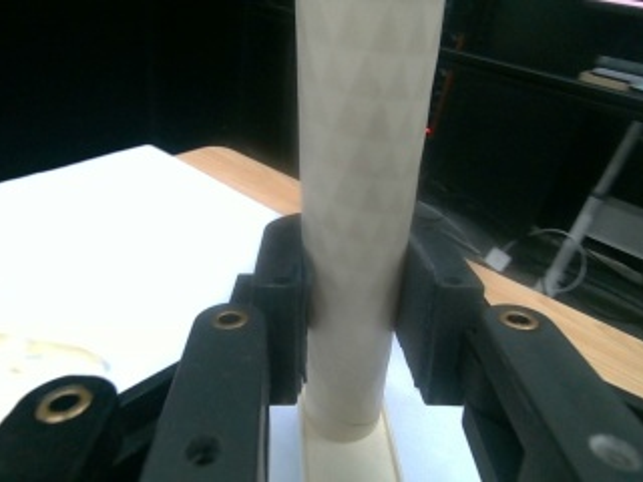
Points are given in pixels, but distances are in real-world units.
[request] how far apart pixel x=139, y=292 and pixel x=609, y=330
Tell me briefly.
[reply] 14.0 inches or so.
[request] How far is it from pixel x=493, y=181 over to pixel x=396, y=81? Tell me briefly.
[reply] roughly 67.7 inches
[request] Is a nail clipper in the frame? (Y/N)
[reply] N
